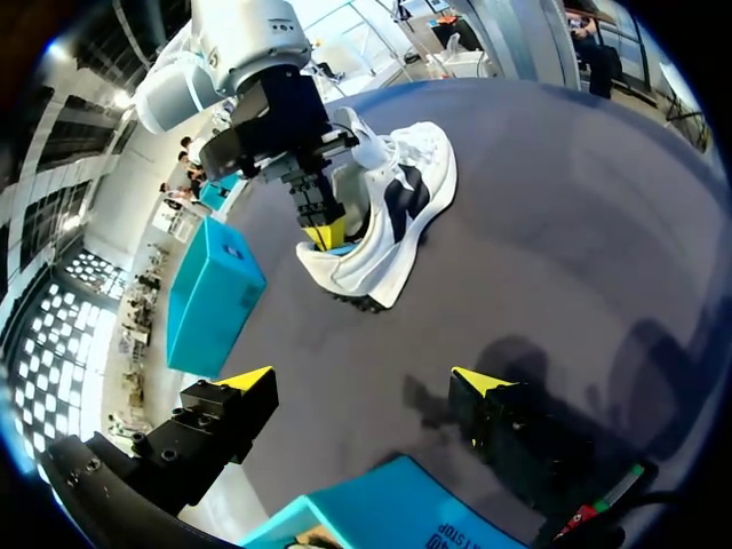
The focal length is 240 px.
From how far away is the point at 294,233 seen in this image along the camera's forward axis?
19.26 inches

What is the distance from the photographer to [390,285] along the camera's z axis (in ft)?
0.900

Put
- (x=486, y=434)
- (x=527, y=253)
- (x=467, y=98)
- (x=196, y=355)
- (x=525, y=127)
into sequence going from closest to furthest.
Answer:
(x=486, y=434), (x=527, y=253), (x=525, y=127), (x=467, y=98), (x=196, y=355)

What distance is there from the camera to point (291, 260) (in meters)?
0.458

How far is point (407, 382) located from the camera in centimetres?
24.1

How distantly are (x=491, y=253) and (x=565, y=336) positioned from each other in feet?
0.400

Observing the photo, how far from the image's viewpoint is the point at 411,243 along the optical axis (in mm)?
280

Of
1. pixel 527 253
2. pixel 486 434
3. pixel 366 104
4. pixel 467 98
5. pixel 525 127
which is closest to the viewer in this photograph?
pixel 486 434

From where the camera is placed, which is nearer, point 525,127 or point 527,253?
point 527,253

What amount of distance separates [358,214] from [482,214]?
15.0 centimetres

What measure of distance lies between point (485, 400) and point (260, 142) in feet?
0.649

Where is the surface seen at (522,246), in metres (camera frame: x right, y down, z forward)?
(0.170, -0.036, 0.219)

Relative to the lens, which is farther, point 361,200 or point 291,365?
point 291,365

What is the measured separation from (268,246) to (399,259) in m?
0.385

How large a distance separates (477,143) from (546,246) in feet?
0.660

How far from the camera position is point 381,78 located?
7.361ft

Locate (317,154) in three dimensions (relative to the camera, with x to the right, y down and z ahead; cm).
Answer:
(-3.9, -10.5, 18.2)

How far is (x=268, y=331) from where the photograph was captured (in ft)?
1.373

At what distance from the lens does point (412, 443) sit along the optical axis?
0.208 metres

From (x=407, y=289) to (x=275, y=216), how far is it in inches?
17.73

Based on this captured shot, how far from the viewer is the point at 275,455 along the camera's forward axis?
301 millimetres

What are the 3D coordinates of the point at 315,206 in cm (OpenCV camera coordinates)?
(-4.6, -6.9, 21.7)

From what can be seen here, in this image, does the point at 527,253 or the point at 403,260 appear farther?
the point at 403,260
